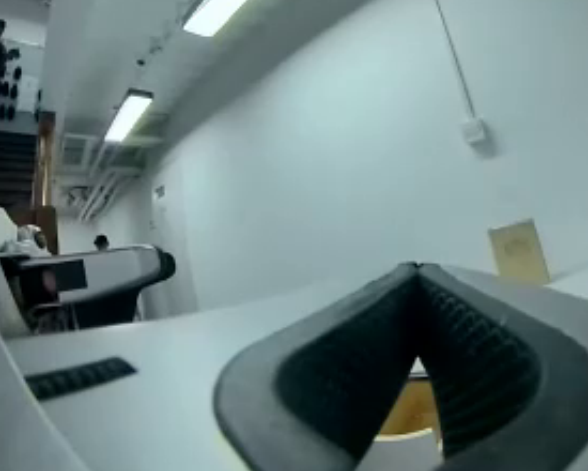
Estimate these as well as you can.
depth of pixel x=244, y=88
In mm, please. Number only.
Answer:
2403
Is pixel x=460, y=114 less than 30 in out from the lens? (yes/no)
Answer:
no
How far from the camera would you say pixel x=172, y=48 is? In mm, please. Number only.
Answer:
2428
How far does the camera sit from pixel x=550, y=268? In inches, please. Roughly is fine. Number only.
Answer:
37
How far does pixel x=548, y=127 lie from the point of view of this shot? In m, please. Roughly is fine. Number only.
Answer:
0.83
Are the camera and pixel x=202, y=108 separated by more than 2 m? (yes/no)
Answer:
yes
